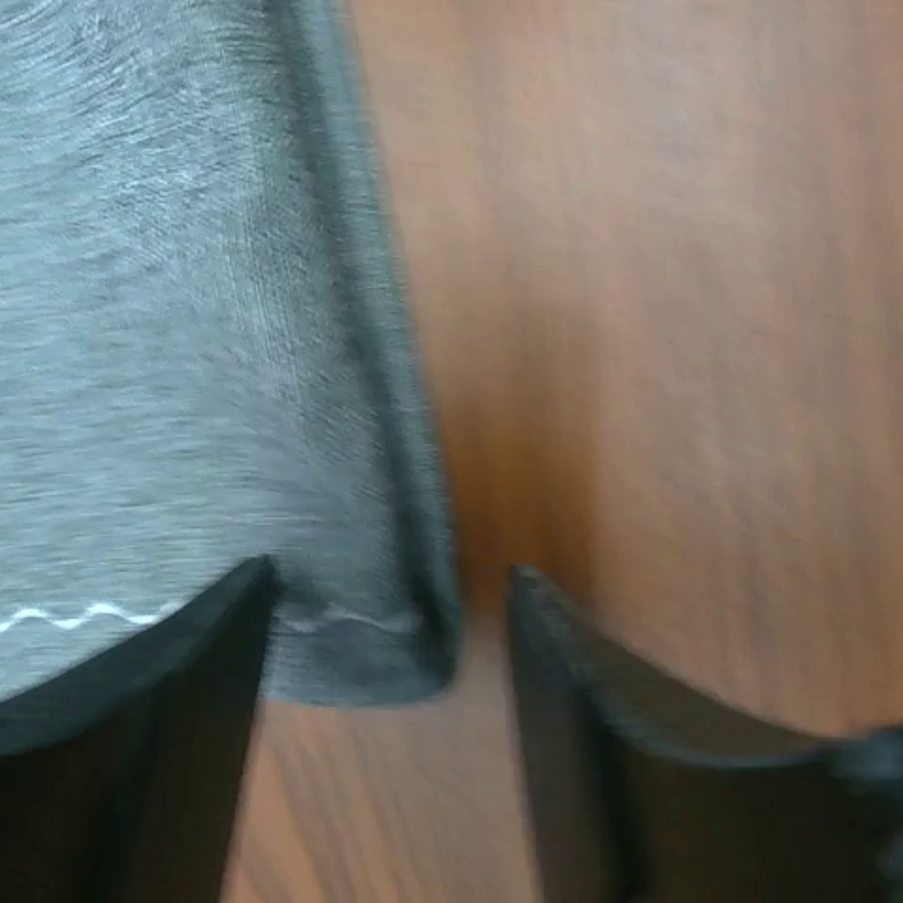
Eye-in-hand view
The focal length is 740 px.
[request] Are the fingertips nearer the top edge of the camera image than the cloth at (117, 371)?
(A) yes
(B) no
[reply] (B) no
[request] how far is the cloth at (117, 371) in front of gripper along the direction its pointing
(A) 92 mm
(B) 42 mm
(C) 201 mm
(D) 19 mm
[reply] (B) 42 mm
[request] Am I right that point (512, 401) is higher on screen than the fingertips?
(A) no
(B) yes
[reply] (B) yes
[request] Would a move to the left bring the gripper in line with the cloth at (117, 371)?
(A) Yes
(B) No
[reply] (A) Yes
